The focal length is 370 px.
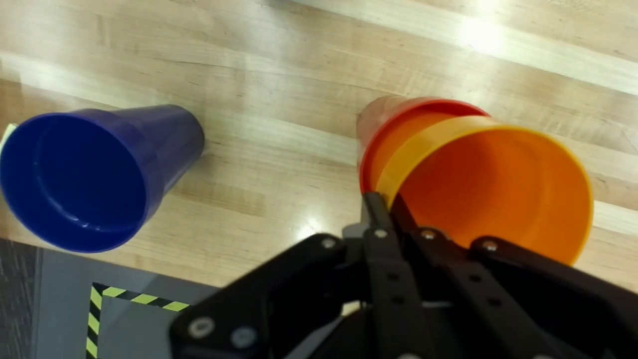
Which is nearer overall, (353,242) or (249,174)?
(353,242)

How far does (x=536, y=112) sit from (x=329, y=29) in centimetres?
21.2

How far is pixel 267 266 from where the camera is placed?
0.11 m

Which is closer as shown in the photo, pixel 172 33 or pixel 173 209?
pixel 172 33

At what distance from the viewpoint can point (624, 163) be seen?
0.36 m

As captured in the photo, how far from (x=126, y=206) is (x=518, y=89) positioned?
35.4 centimetres

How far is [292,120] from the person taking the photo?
1.166 feet

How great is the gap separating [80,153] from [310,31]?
0.695ft

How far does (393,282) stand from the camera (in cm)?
9.4

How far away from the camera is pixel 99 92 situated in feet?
1.15

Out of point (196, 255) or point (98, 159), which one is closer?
point (98, 159)

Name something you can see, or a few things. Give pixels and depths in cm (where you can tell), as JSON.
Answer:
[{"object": "dark blue cup", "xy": [75, 180], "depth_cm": 26.3}, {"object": "orange cup", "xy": [498, 184], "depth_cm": 20.6}, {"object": "red cup", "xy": [448, 104]}]

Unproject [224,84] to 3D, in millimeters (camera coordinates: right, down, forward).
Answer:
(-90, -90, 345)

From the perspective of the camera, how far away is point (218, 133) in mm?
361

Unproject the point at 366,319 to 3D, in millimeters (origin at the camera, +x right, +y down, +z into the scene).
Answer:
(11, 34, 88)

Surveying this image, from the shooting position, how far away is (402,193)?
22.1cm

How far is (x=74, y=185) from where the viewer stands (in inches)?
10.33

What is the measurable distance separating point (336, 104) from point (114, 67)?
21.0 cm
